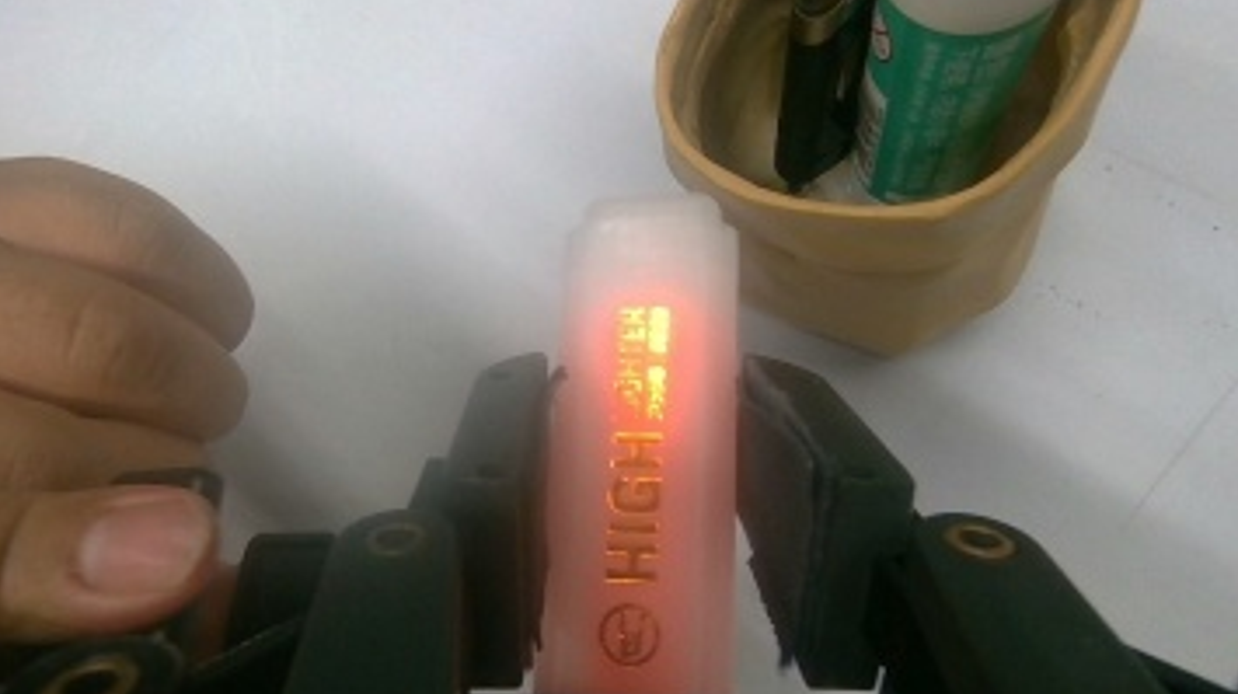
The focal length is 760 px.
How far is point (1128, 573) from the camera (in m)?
0.152
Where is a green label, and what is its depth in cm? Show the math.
Pixel: (943, 74)
Opposite edges: (862, 93), (1000, 110)
Size in the image = sqrt((1000 - 862)**2 + (110 - 93)**2) = 139 px
Actual size ~ 2.2 cm
Depth = focal length * actual size / size in the image = 760 * 2.2 / 139 = 12.0 cm
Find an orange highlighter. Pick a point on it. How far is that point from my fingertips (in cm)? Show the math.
Where the fingertips would meet: pixel (644, 441), depth ~ 11.2 cm
Orange highlighter: pixel (639, 486), depth ~ 8.3 cm
Ahead = object depth - fingertip depth = 8.3 - 11.2 = -2.9 cm
Right of the fingertips ~ -0.3 cm
Down from the fingertips ~ 0.3 cm
Straight-line distance = sqrt(ahead**2 + right**2 + down**2) = sqrt((-2.9)**2 + (-0.3)**2 + 0.3**2) = 2.9 cm
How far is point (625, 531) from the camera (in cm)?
8.1
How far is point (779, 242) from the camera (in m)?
0.123
